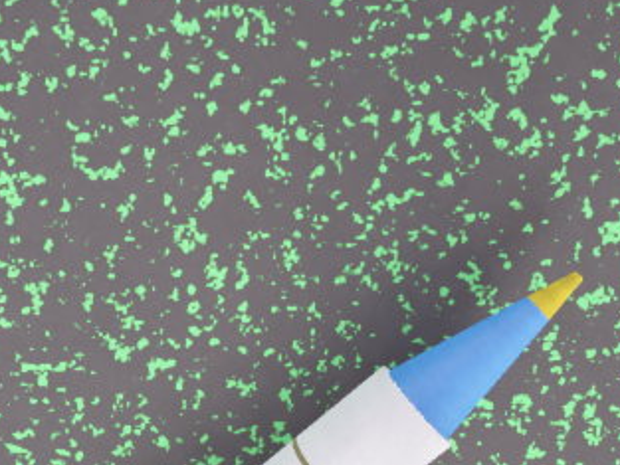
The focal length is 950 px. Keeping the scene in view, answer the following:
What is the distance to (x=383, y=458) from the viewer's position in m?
0.123

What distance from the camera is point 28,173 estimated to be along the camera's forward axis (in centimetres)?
12.0

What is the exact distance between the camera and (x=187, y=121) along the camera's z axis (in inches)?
4.81

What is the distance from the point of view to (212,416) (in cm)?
13.2

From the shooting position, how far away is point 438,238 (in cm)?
13.1
